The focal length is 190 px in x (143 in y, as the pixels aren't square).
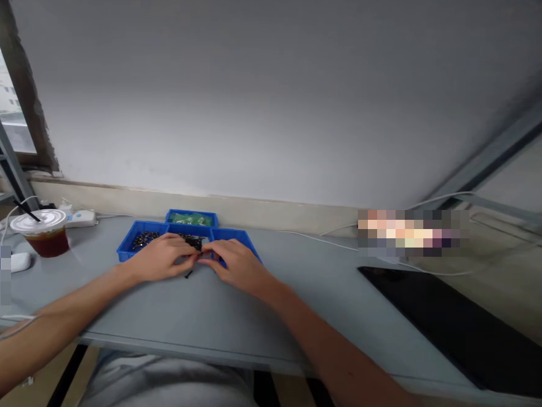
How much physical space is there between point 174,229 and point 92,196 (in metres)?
0.324

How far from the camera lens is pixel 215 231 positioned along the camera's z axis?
512 millimetres

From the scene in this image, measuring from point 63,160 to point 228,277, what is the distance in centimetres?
58.5

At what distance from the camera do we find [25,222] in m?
0.227

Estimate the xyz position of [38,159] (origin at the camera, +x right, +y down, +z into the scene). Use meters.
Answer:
(-0.632, -0.170, 0.340)

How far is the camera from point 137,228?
0.440 m

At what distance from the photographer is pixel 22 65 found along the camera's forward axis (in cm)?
22.8

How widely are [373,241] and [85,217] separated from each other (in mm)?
812

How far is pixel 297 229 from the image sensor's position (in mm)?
709

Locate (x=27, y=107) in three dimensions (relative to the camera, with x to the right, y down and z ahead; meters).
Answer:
(-0.551, -0.316, 0.266)

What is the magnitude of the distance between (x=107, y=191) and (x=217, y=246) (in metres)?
0.412

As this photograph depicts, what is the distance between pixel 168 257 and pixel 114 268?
0.098 metres

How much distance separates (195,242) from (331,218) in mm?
413

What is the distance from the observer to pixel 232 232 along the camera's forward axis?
53.2 centimetres

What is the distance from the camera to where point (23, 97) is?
0.255 meters

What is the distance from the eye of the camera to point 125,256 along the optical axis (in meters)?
0.333

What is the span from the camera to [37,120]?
288mm

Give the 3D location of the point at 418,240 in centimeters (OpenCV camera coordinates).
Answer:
(32.7, 12.0, 71.4)
